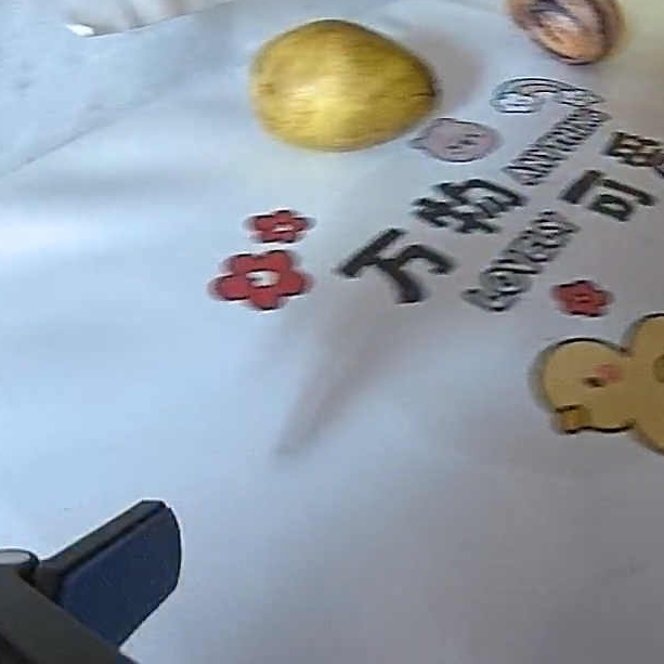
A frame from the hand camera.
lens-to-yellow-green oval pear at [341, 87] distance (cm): 28.6
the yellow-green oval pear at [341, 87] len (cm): 7.3
